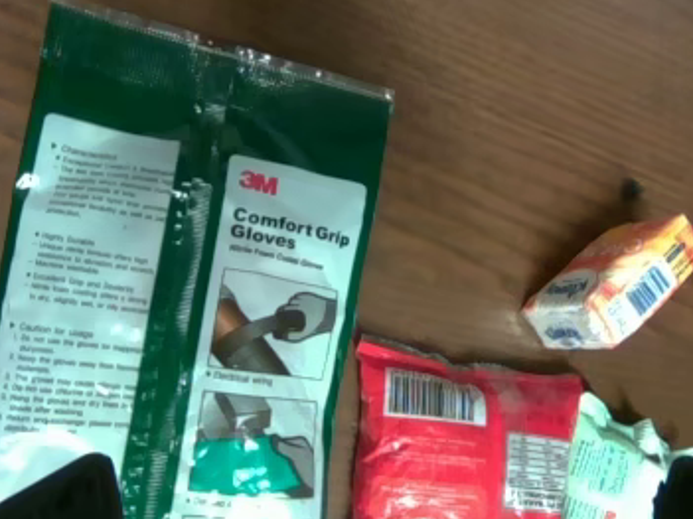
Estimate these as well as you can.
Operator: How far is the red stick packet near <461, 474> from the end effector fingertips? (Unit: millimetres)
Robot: Approximately 178 millimeters.
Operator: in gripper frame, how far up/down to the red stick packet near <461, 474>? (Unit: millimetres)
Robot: Down by 120 millimeters.
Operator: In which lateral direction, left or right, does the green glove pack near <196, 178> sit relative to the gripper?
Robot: Left.
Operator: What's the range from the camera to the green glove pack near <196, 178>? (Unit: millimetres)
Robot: Approximately 254 millimeters.
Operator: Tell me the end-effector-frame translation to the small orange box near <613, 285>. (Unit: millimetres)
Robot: Right by 99 millimeters / down by 56 millimeters / forward by 174 millimeters.
